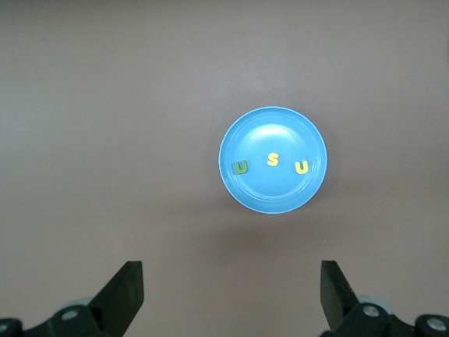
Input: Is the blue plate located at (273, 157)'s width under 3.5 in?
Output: no
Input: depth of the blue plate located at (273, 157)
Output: 56.9 cm
